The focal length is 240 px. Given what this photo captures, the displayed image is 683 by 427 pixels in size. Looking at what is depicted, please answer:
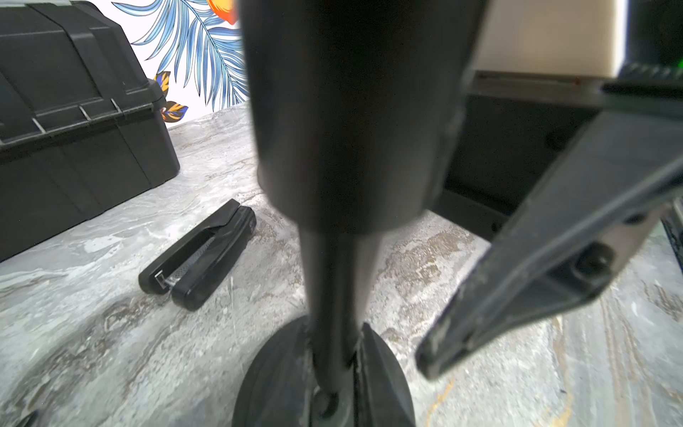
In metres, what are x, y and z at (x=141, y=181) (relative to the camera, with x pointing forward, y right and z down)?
(0.303, -0.248, -0.024)

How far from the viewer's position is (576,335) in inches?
7.51

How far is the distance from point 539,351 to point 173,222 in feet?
1.191

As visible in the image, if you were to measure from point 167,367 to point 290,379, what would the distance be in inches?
6.45

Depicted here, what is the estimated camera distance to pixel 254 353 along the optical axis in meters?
0.178

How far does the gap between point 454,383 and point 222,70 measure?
643 millimetres

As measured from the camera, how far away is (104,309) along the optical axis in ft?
0.654

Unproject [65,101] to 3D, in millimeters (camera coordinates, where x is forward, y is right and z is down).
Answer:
(223, -254, -87)

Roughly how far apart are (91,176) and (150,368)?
0.689 ft

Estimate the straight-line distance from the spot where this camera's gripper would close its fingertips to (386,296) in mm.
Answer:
128

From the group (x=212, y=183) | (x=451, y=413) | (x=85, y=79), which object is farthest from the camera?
(x=212, y=183)

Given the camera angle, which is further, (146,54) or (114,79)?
(146,54)

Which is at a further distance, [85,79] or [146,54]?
[146,54]

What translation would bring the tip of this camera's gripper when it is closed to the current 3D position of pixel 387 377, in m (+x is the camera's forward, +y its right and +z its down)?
(-0.029, 0.014, -0.005)

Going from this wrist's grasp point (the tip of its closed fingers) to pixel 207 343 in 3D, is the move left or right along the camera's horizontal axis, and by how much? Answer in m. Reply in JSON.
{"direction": "left", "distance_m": 0.099}

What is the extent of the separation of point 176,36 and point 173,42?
0.013 m

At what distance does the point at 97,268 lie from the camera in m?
0.227

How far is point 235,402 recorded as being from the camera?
15.5cm

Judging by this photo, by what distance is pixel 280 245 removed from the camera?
9.98 inches

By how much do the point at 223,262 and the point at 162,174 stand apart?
0.193 meters

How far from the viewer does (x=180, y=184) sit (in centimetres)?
32.8

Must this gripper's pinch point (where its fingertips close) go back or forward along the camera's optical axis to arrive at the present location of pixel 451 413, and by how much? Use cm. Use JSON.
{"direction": "forward", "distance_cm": 5.9}

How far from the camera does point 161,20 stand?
423mm

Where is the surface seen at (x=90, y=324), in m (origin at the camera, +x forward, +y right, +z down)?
(0.190, -0.196, 0.092)

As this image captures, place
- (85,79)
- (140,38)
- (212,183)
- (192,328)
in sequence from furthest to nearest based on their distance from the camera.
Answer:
(140,38) > (212,183) > (85,79) > (192,328)

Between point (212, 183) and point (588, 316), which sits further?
point (212, 183)

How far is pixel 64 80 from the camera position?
21.6 centimetres
